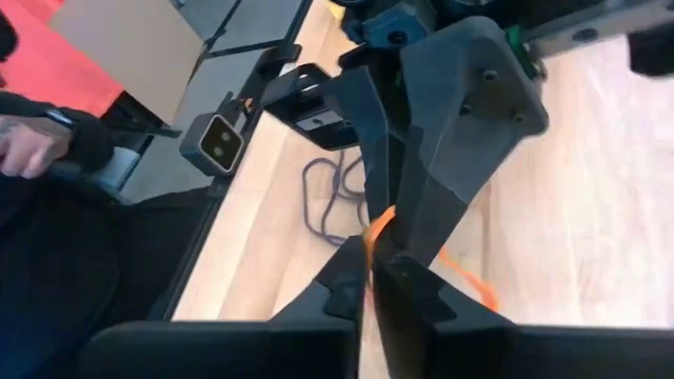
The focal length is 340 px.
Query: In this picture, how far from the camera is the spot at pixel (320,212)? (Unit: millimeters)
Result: 276 mm
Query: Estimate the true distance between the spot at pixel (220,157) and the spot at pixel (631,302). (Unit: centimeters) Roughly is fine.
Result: 31 cm
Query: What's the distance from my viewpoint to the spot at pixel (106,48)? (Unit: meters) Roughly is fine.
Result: 1.78 m
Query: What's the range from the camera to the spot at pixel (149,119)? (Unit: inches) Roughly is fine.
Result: 79 in
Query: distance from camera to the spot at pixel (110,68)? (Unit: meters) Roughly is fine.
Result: 1.78 m
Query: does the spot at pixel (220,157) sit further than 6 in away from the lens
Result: yes
